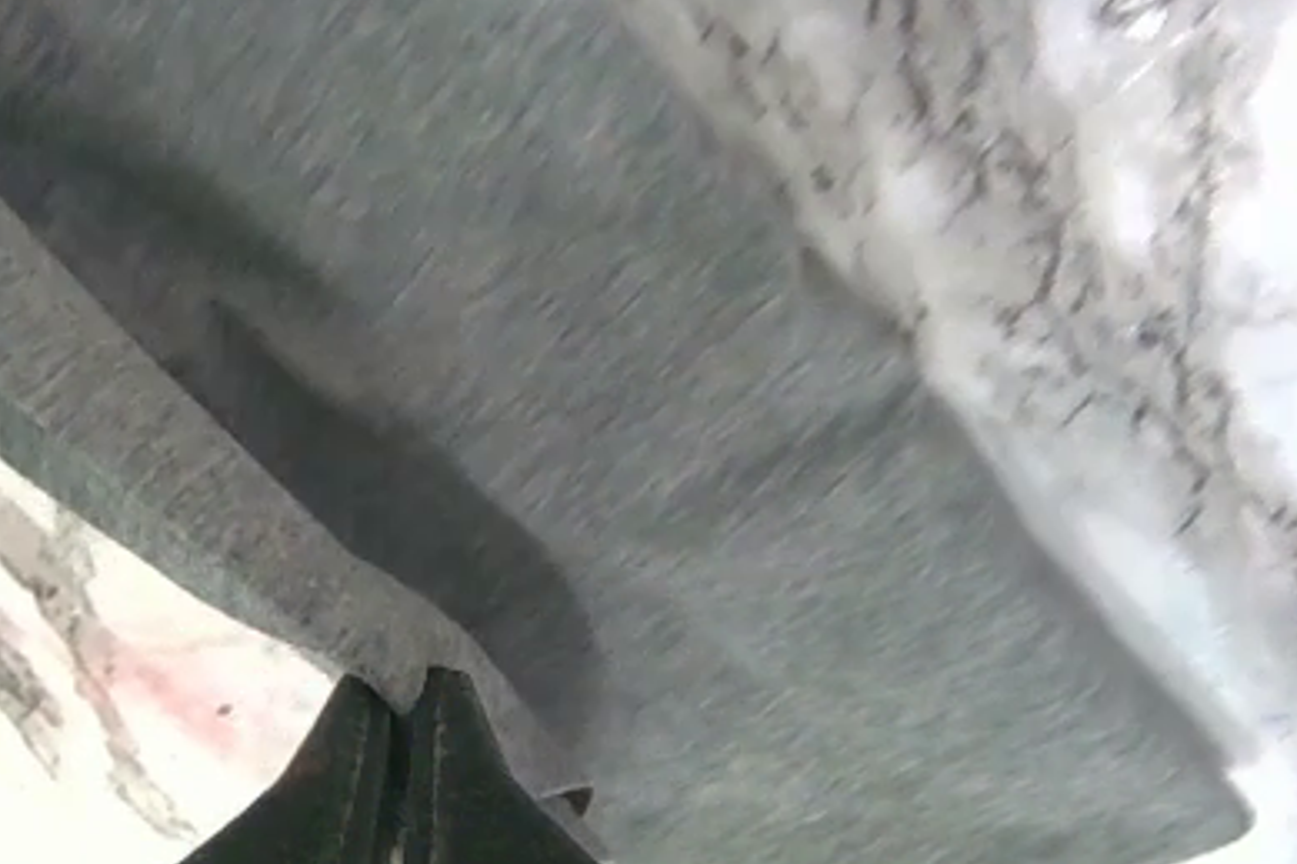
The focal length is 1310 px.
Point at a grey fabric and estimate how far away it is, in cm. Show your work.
Position in the image: (205, 38)
Edge pixels: (218, 599), (741, 158)
Span in pixels = √((741 - 218)² + (599 - 158)²) = 684 px
Real span ≈ 8.4 cm
Depth = focal length × real span / span in pixels = 1310 × 8.4 / 684 = 16.1 cm
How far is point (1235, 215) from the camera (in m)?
0.15
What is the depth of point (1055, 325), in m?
0.16
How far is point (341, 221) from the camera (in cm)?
18.0
